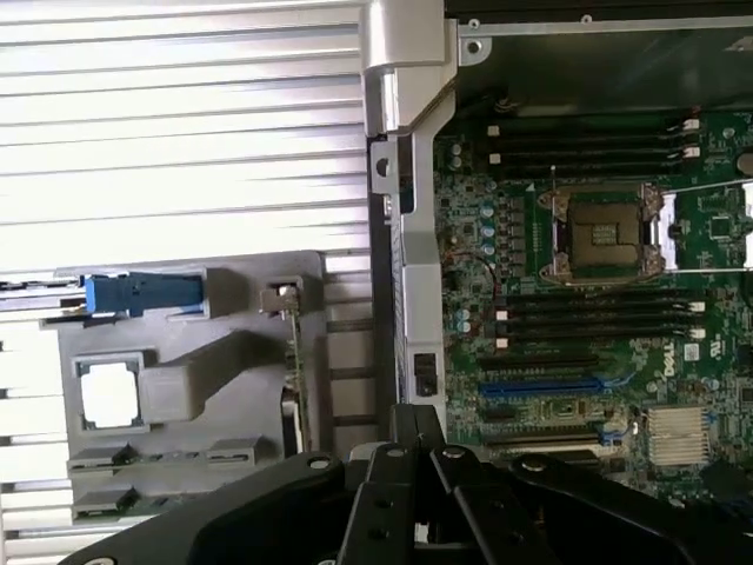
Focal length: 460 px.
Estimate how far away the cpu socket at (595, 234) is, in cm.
35.4
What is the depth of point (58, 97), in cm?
36.8
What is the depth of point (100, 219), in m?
0.373
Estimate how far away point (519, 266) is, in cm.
35.6
